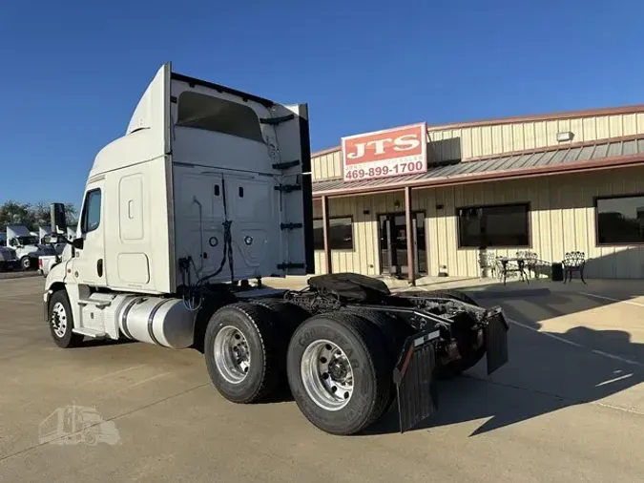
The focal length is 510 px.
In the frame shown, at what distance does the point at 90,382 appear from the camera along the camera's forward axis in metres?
6.14

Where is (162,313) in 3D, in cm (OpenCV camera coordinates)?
(-189, 86, 607)

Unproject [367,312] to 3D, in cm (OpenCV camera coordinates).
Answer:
(41, 63, 452)

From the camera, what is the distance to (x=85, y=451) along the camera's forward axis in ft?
13.4

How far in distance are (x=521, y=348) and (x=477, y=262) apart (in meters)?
8.84

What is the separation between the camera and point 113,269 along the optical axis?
695 cm

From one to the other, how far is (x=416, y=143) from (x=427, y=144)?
977mm

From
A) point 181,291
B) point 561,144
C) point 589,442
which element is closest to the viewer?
point 589,442

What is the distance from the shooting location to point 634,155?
1123 cm

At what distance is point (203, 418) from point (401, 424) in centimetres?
194

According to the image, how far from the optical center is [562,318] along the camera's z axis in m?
8.76

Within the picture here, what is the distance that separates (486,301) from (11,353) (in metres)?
8.92

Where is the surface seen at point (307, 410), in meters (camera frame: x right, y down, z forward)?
(-0.12, 1.47, 4.45)

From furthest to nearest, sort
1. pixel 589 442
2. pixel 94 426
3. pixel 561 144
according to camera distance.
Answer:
pixel 561 144 → pixel 94 426 → pixel 589 442

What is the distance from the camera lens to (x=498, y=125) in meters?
15.1

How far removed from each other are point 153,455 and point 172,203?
2.88 m

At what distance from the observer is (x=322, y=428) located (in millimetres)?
4293

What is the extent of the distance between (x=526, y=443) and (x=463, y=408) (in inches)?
33.8

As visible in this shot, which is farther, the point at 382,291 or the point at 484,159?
the point at 484,159

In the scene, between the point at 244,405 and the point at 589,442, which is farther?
the point at 244,405

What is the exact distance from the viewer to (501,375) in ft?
18.8

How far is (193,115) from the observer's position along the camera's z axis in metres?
6.78

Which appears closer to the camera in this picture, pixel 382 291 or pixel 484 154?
pixel 382 291
